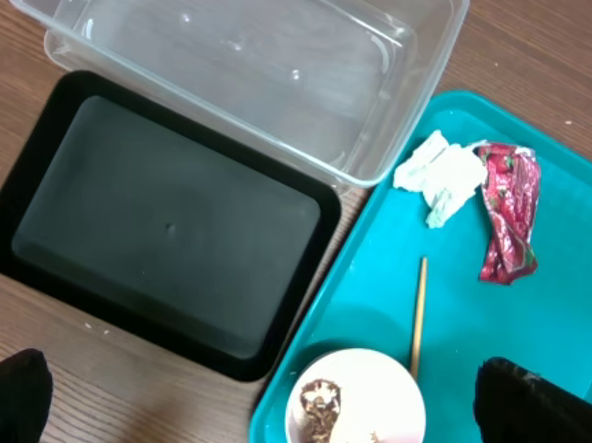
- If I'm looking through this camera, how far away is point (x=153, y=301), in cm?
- Close to 40.1 cm.
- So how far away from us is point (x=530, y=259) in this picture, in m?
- Its depth is about 0.436 m.
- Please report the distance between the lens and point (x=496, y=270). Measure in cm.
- It's 44.7 cm away.
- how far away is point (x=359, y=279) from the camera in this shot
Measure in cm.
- Around 43.2 cm.
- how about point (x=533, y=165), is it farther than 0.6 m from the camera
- No.
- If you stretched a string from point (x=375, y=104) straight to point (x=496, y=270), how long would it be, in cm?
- approx 20.0 cm
